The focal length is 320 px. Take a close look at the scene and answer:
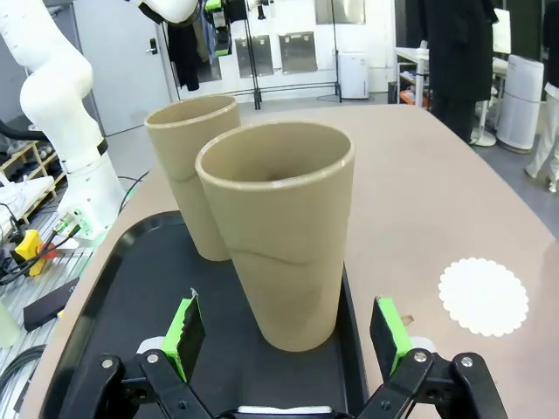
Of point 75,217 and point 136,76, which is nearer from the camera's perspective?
point 75,217

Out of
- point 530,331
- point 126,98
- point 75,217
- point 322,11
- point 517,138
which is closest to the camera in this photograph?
point 530,331

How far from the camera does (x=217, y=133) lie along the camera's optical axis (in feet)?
0.80

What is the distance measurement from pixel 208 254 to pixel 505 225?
348 mm

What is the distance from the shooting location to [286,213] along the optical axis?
0.14m

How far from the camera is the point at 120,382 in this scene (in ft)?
0.27

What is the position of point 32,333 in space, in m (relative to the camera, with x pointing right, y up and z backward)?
(-0.462, -0.212, -0.422)

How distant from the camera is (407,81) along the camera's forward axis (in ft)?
8.97

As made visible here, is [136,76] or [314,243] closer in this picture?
[314,243]

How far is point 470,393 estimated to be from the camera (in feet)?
0.23

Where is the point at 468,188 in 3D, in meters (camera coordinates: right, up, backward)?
(0.258, 0.042, -0.392)

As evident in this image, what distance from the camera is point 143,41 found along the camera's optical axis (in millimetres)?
3108

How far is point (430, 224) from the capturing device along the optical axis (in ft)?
1.11

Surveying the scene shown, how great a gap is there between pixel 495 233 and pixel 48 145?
336.6 centimetres

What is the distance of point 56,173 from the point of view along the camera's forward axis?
2530 mm

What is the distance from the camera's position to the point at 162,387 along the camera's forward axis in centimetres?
7.8

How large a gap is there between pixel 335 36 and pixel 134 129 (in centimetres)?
277.3

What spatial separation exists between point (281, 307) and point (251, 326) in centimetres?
7.7

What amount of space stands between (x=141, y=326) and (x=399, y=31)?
407.3cm

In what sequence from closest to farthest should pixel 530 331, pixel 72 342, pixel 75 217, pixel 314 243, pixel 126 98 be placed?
pixel 314 243 < pixel 530 331 < pixel 72 342 < pixel 75 217 < pixel 126 98

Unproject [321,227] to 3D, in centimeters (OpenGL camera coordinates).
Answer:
(1.8, -0.4, -15.4)

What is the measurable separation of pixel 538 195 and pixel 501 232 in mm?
2080
